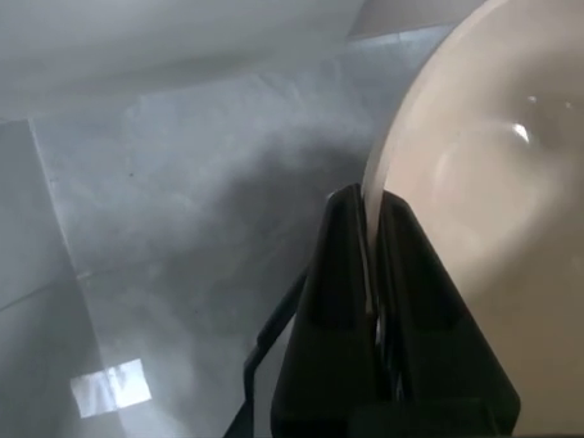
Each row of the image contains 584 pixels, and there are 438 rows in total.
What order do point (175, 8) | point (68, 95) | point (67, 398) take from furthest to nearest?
point (67, 398), point (68, 95), point (175, 8)

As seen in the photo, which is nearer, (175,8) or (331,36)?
(175,8)

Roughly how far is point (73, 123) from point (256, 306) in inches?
14.70

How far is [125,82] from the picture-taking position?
44.5cm

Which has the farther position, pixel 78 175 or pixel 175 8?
pixel 78 175

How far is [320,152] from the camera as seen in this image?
0.65 meters

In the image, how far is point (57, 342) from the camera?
1.925 feet

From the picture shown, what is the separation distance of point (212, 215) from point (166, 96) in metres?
0.18

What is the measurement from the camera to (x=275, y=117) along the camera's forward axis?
0.64 metres

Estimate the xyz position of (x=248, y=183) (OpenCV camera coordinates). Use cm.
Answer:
(-6.4, -5.5, 65.2)

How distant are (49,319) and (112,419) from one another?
20.5 cm

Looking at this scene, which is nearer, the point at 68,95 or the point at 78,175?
the point at 68,95

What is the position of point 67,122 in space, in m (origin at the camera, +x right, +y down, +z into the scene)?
(-0.315, -0.136, 0.630)

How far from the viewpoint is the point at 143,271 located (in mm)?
663

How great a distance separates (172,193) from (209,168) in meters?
0.07

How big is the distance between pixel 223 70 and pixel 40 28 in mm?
219

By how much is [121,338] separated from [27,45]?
1.591 feet

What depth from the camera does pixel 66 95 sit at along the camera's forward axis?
1.462 ft

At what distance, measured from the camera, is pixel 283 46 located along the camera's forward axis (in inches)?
16.97

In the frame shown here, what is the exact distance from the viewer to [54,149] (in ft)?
2.08

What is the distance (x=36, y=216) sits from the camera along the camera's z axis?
0.60 metres

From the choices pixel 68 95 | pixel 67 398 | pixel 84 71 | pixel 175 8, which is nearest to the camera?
pixel 175 8

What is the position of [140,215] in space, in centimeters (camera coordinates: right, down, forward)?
(-22.2, -0.6, 65.2)
